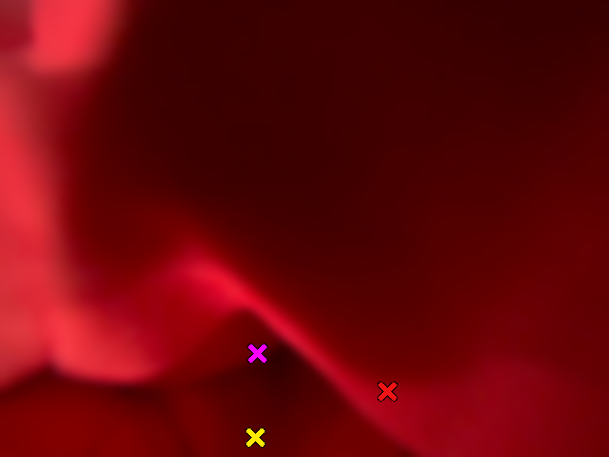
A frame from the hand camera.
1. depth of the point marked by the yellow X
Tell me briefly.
0.066 metres.
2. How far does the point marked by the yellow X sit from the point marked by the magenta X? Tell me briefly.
Around 0.018 metres.
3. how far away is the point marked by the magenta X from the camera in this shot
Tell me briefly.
Estimated at 0.072 metres.
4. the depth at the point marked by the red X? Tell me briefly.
Close to 0.060 metres.
